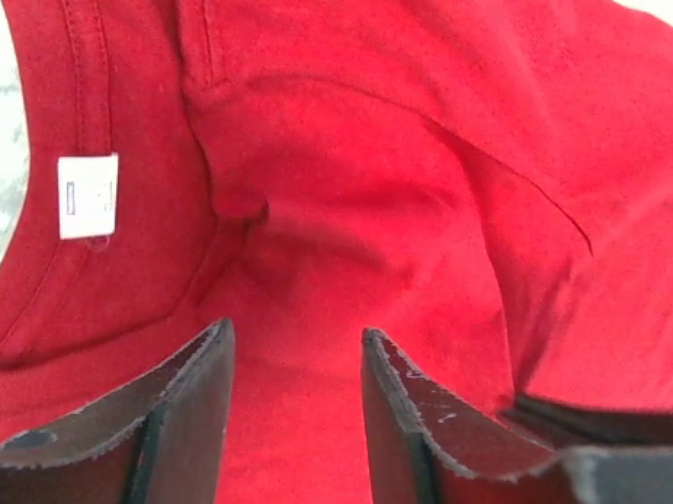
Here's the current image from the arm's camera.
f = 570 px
<question>How far apart are the fingertips and the white neck tag (m)? Reply in plain English.</question>
<answer>Right now, the white neck tag is 0.090 metres from the gripper tips.</answer>
<question>How far apart are the fingertips and the red cloth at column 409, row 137 (m)? Reply in plain English.</question>
<answer>Right now, the red cloth is 0.127 metres from the gripper tips.</answer>
